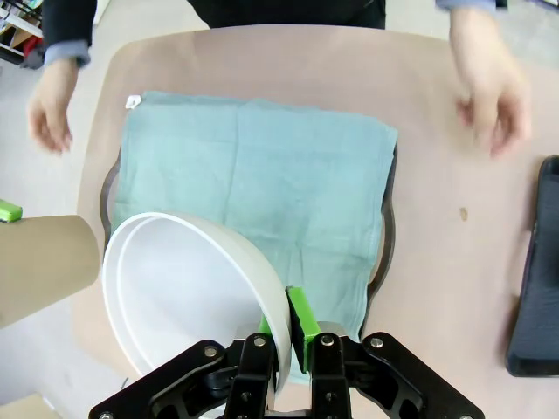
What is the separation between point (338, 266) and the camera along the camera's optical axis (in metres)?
0.368

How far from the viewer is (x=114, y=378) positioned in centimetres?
149.7

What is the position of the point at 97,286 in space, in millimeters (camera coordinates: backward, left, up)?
(-477, 323, -122)

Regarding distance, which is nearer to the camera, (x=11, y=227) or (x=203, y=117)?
(x=11, y=227)

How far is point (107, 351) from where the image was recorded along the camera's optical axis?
470mm

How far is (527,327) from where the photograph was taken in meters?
0.311

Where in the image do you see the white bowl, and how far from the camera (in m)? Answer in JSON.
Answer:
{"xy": [183, 289], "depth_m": 0.171}

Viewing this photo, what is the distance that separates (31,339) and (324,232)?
2537 millimetres

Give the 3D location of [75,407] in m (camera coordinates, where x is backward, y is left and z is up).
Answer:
(-1.591, 1.461, -1.341)

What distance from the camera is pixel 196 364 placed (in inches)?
3.66

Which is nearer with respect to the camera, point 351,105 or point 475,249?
point 475,249

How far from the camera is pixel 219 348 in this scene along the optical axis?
0.101m

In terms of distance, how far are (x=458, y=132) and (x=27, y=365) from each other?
9.801ft

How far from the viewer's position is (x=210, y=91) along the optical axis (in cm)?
43.4

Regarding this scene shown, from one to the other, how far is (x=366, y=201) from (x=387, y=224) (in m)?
0.040

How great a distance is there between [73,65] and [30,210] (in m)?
2.085

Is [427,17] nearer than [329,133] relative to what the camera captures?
No

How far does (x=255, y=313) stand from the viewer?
16.0 cm
